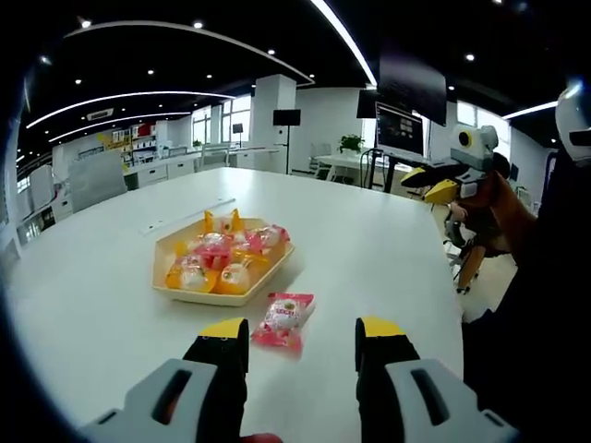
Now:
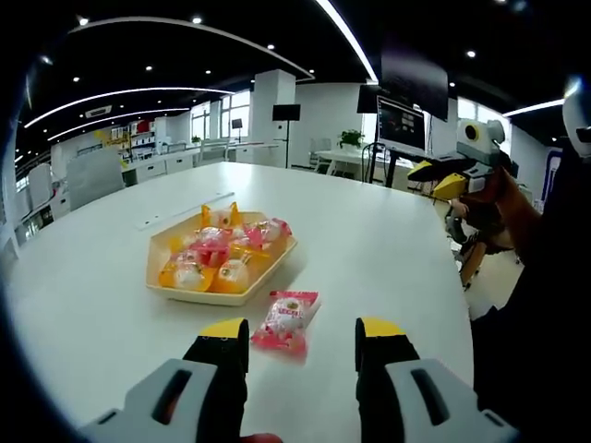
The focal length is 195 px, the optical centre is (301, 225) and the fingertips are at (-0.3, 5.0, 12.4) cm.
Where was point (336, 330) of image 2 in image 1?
[331, 330]
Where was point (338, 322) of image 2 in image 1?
[334, 322]
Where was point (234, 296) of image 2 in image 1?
[236, 297]
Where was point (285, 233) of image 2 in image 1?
[284, 239]
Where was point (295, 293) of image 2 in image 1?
[292, 295]
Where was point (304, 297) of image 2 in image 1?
[300, 299]
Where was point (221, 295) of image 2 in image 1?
[223, 296]
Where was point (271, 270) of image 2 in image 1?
[271, 273]
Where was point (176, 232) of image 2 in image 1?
[180, 236]
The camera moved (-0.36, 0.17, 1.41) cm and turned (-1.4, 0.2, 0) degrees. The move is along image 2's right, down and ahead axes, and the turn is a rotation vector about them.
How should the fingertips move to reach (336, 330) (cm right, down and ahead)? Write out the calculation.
Same point in image 1: (331, 330)
Lens distortion: too large to triangulate
Estimated depth ≈ 16.6 cm
Right of the camera ≈ 3.4 cm
Down from the camera ≈ 10.1 cm
From the fingertips = (right, down, depth) - fingertips = (3.4, 10.1, 16.6) - (-0.3, 5.0, 12.4) = (3.7, 5.1, 4.2) cm
Between the fingers? no
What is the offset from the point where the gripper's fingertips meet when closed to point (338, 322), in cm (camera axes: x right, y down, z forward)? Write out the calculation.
Same point in image 1: (334, 322)
Lens distortion: small
Without the rotation = (334, 322) rotated by (1.4, -0.2, 0) degrees = (333, 316)
Disparity in y = 316 - 322 = -6 px, too small to triangulate
Estimated depth ≈ 17.5 cm
Right of the camera ≈ 3.7 cm
Down from the camera ≈ 9.7 cm
From the fingertips = (right, down, depth) - fingertips = (3.7, 9.7, 17.5) - (-0.3, 5.0, 12.4) = (4.0, 4.7, 5.1) cm
Between the fingers? no
